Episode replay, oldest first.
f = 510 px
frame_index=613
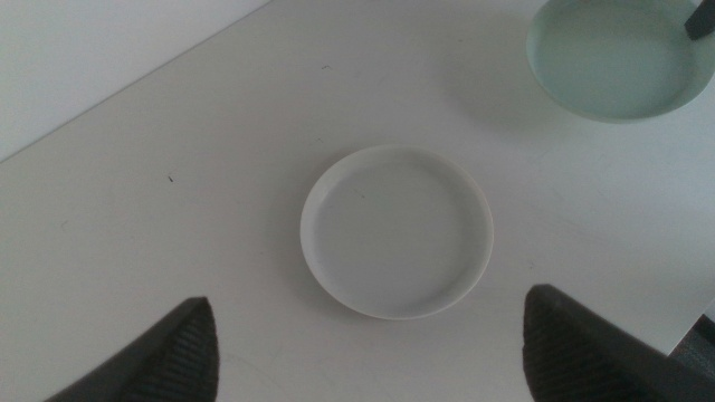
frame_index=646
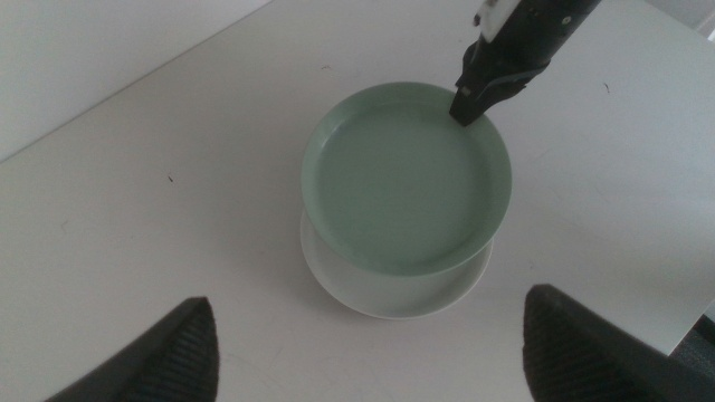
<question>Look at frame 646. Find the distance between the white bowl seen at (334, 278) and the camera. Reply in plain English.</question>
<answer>It's about 19.1 inches away.</answer>
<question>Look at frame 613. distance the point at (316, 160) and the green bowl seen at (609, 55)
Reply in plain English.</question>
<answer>Estimated: 13.0 inches.</answer>
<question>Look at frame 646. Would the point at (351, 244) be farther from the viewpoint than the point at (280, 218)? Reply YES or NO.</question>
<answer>NO</answer>
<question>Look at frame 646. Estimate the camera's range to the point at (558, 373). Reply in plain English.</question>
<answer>I'd say 4.0 inches.</answer>
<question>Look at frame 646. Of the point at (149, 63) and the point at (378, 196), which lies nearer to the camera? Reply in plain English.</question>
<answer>Going with the point at (378, 196).</answer>
